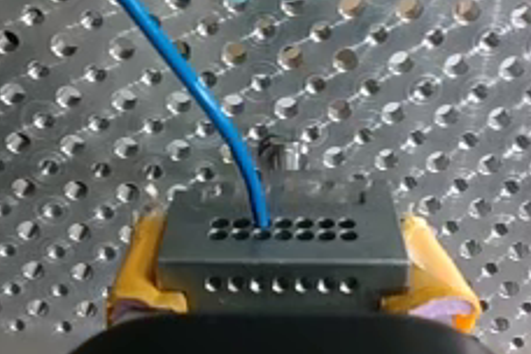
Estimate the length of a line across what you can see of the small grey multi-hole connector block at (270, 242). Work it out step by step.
Actual size: about 4.0 cm
Edge pixels: (164, 242), (401, 242)
Size in pixels = 401 - 164 = 237 px
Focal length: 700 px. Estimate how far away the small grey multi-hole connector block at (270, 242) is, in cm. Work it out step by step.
Distance from the camera = focal length * actual size / size in pixels = 700 * 4.0 / 237 = 11.8 cm
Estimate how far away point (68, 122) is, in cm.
26.7
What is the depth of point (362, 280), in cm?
11.3
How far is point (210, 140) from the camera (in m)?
0.27
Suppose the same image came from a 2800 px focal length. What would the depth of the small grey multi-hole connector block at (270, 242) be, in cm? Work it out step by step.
Distance from the camera = focal length * actual size / size in pixels = 2800 * 4.0 / 237 = 47.3 cm
